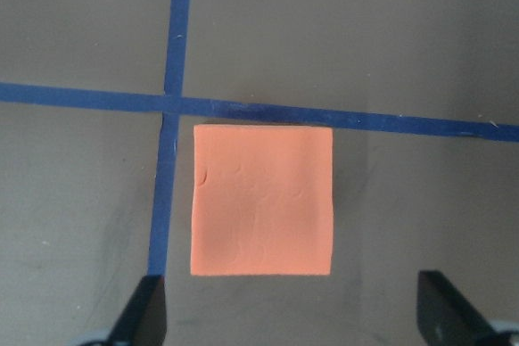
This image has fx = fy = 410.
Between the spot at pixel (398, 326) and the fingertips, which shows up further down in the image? the spot at pixel (398, 326)
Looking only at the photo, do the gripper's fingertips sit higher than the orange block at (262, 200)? no
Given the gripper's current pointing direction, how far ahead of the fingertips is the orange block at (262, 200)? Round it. about 1 cm
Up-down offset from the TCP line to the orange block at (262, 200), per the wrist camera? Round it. 3 cm up
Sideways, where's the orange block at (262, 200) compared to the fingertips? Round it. 1 cm left
